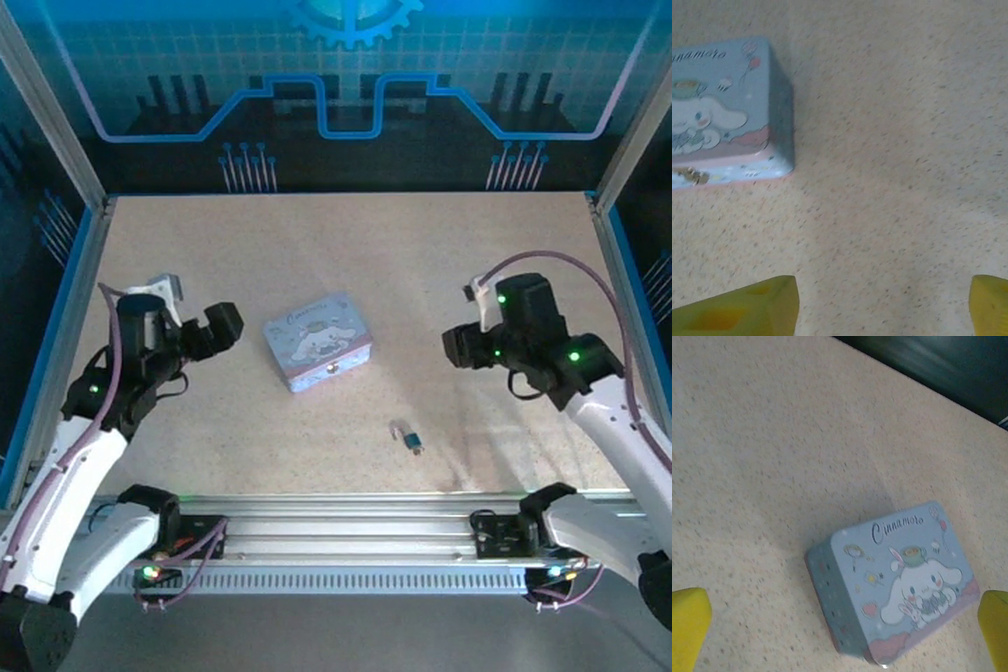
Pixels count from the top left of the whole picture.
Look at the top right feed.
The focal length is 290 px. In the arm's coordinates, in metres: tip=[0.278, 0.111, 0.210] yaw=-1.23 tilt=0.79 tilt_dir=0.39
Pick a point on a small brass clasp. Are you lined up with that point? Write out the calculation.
Small brass clasp: pixel (687, 175)
Where the gripper would land if lowered vertically: (894, 283)
Error right in the image ≈ -0.191 m
Error up in the image ≈ 0.099 m
Image right, in the arm's axes = (cos(yaw), sin(yaw)) = (cos(-1.23), sin(-1.23)) = (0.334, -0.942)
Image up, in the arm's axes = (-sin(yaw), cos(yaw)) = (0.942, 0.334)
Move = error right * image right + error up * image up = -0.191 * (0.334, -0.942) + 0.099 * (0.942, 0.334) = (0.029, 0.213) m
New position = tip + move = (0.278, 0.111) + (0.029, 0.213) = (0.307, 0.324) m
Distance to move = sqrt(0.029^2 + 0.213^2) = 0.215 m
Lined up (within 0.02 m)? 0.215 >= 0.02, so no
